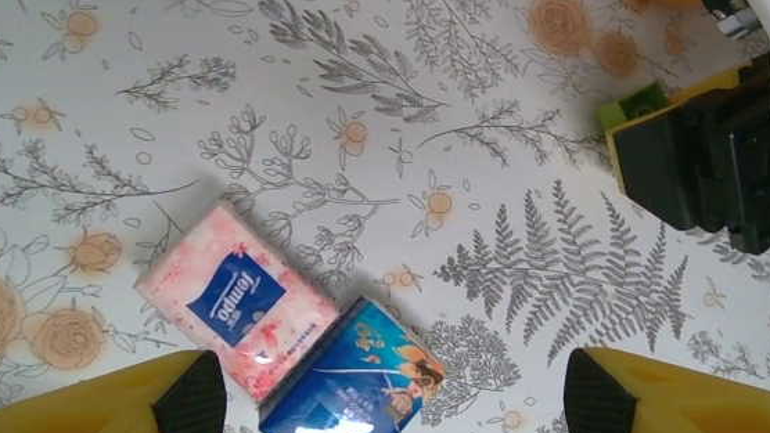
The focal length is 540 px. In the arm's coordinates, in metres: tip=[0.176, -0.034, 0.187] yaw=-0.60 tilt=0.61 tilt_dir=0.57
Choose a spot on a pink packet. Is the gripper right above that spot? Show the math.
Pink packet: at (230, 307)
Where the gripper would land: (302, 290)
Offset right in the image ~ -0.031 m
Offset up in the image ~ -0.006 m
Image right, in the arm's axes = (cos(yaw), sin(yaw)) = (cos(-0.60), sin(-0.60)) = (0.825, -0.565)
Image up, in the arm's axes = (-sin(yaw), cos(yaw)) = (0.565, 0.825)
Move = offset right * image right + offset up * image up = -0.031 * (0.825, -0.565) + (-0.006) * (0.565, 0.825) = (-0.029, 0.013) m
Goal = tip + move = (0.176, -0.034) + (-0.029, 0.013) = (0.147, -0.021) m
Length of the move = sqrt((-0.029)**2 + 0.013**2) = 0.032 m
Lined up (within 0.02 m)? 0.032 >= 0.02, so no
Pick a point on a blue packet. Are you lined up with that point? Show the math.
Blue packet: at (352, 397)
Where the gripper would land: (302, 290)
Offset right in the image ~ 0.022 m
Offset up in the image ~ -0.048 m
Image right, in the arm's axes = (cos(yaw), sin(yaw)) = (cos(-0.60), sin(-0.60)) = (0.825, -0.565)
Image up, in the arm's axes = (-sin(yaw), cos(yaw)) = (0.565, 0.825)
Move = offset right * image right + offset up * image up = 0.022 * (0.825, -0.565) + (-0.048) * (0.565, 0.825) = (-0.009, -0.052) m
Goal = tip + move = (0.176, -0.034) + (-0.009, -0.052) = (0.167, -0.086) m
Length of the move = sqrt((-0.009)**2 + (-0.052)**2) = 0.053 m
Lined up (within 0.02 m)? 0.053 >= 0.02, so no
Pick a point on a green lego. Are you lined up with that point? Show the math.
Green lego: at (633, 104)
Where the gripper would land: (302, 290)
Offset right in the image ~ 0.184 m
Offset up in the image ~ 0.093 m
Image right, in the arm's axes = (cos(yaw), sin(yaw)) = (cos(-0.60), sin(-0.60)) = (0.825, -0.565)
Image up, in the arm's axes = (-sin(yaw), cos(yaw)) = (0.565, 0.825)
Move = offset right * image right + offset up * image up = 0.184 * (0.825, -0.565) + 0.093 * (0.565, 0.825) = (0.204, -0.027) m
Goal = tip + move = (0.176, -0.034) + (0.204, -0.027) = (0.380, -0.061) m
Length of the move = sqrt(0.204**2 + (-0.027)**2) = 0.206 m
Lined up (within 0.02 m)? 0.206 >= 0.02, so no
